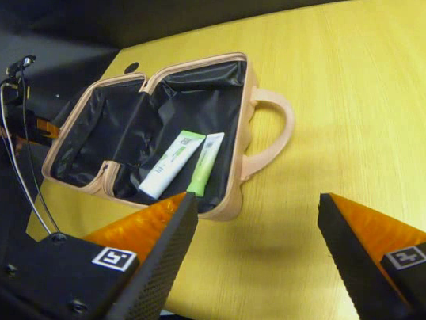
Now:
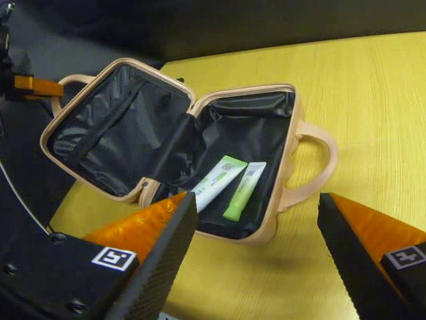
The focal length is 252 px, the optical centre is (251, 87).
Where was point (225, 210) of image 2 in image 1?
[188, 185]
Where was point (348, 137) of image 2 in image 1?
[305, 104]
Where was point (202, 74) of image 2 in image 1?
[155, 56]
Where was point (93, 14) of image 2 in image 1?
[45, 8]
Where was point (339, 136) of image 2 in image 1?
[295, 102]
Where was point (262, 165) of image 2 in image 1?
[220, 135]
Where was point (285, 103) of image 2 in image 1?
[237, 72]
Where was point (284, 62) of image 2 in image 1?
[235, 36]
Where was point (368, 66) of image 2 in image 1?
[319, 34]
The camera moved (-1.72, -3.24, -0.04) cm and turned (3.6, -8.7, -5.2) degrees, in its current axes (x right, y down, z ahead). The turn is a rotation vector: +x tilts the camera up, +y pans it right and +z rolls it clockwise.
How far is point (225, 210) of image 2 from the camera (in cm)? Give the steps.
Match in image 1: (188, 185)
Lens distortion: too large to triangulate
Estimated depth ≈ 35.0 cm
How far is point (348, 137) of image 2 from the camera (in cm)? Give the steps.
Match in image 1: (305, 104)
Lens distortion: too large to triangulate
Estimated depth ≈ 41.1 cm
